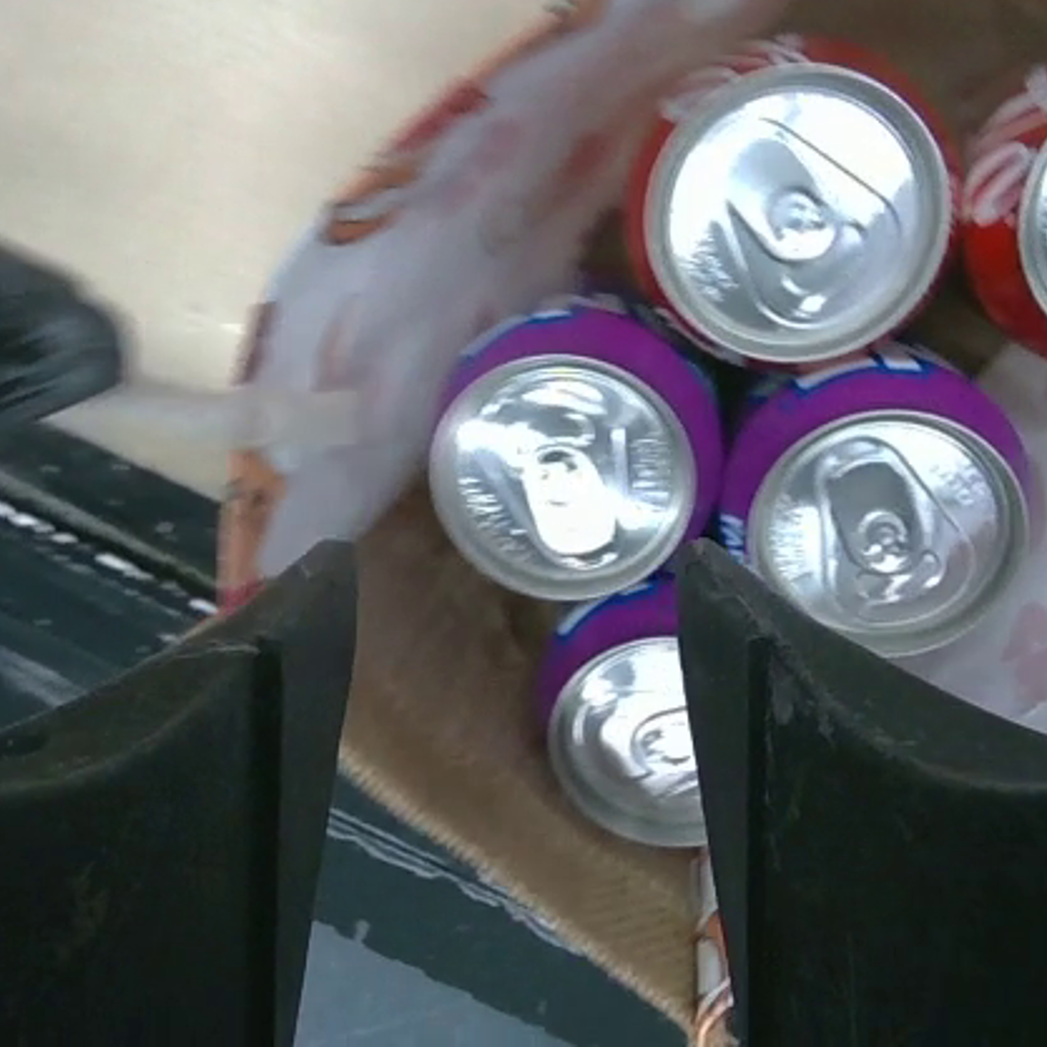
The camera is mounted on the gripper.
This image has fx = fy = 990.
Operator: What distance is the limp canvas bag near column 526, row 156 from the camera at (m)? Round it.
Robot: 0.22 m.
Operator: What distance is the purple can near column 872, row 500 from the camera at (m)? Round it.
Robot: 0.20 m.
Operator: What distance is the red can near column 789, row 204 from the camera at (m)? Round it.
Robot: 0.18 m.
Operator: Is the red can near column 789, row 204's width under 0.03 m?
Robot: No.
